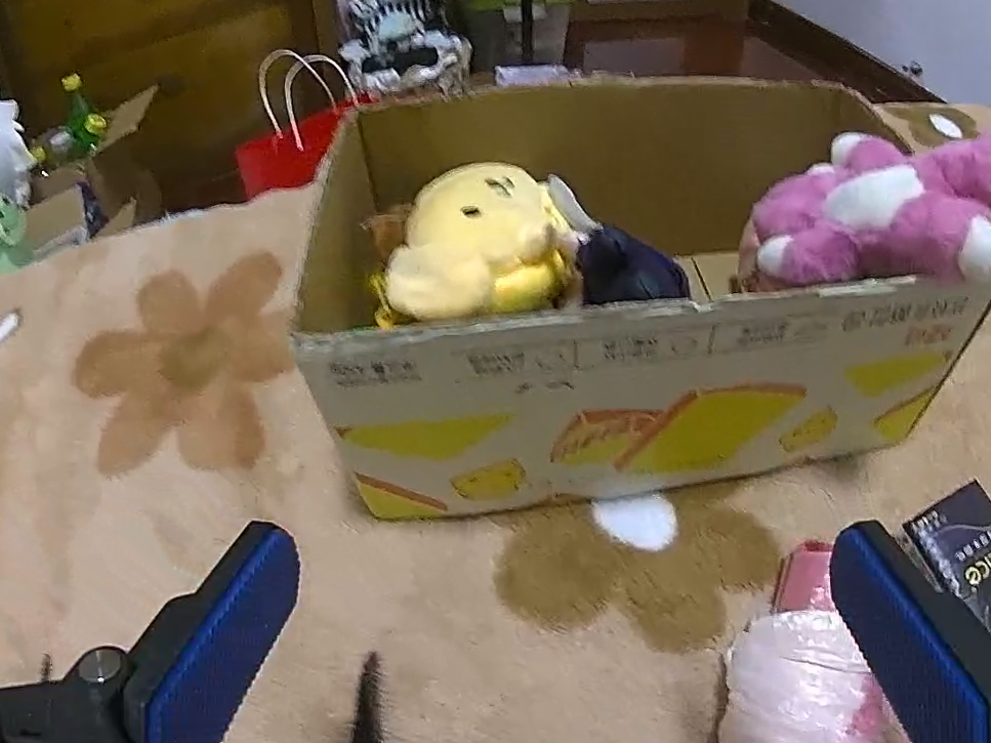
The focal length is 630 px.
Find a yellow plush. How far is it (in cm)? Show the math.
Position in the image: (485, 229)
Edges: (405, 241), (559, 241)
Apparent span = 559 - 405 = 154 px
Physical span: about 5.6 cm
Distance from the camera = focal length * physical span / apparent span = 630 * 5.6 / 154 = 22.9 cm
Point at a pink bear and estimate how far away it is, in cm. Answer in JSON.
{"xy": [872, 210], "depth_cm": 19.4}
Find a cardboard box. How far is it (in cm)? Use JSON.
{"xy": [616, 400], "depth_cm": 20.0}
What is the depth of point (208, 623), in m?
0.071
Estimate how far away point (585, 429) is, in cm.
21.1
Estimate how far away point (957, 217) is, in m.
0.160
